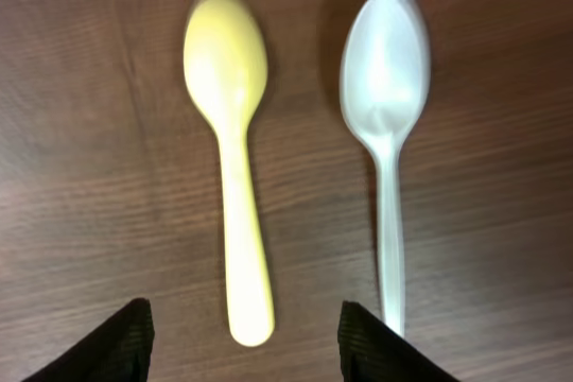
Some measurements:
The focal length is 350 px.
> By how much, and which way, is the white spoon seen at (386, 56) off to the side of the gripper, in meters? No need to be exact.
right 0.06 m
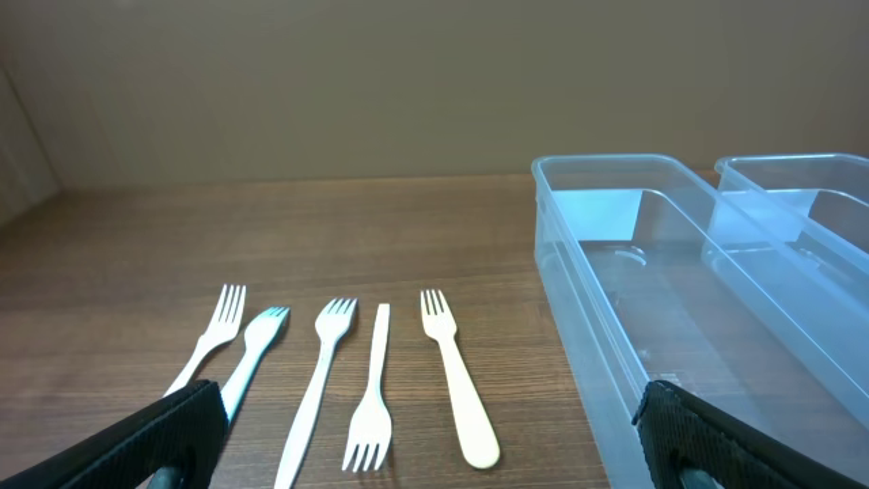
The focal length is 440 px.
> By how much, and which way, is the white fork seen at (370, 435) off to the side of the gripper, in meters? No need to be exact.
left 0.04 m
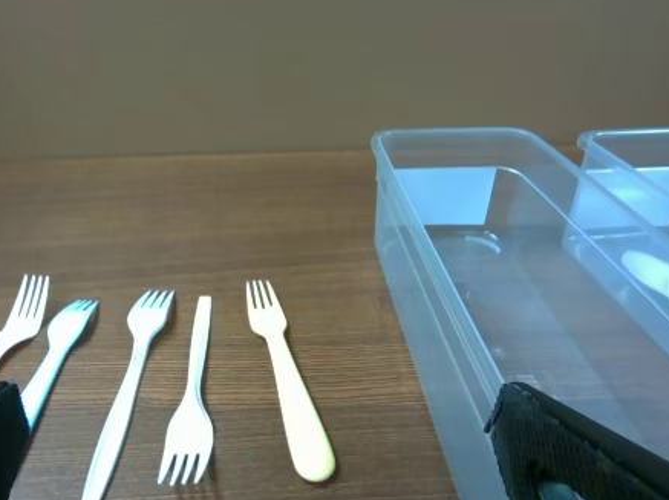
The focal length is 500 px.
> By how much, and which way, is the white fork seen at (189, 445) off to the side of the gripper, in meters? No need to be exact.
left 0.04 m
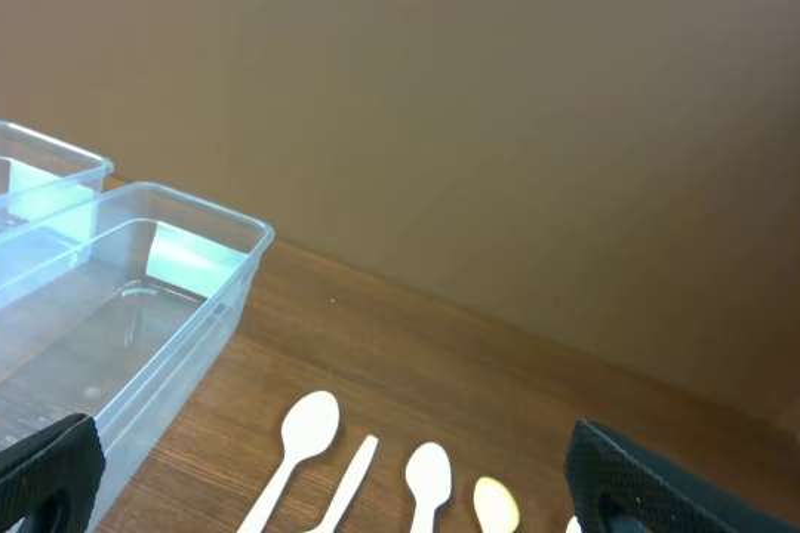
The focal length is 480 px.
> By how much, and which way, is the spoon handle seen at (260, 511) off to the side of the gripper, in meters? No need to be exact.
left 0.04 m
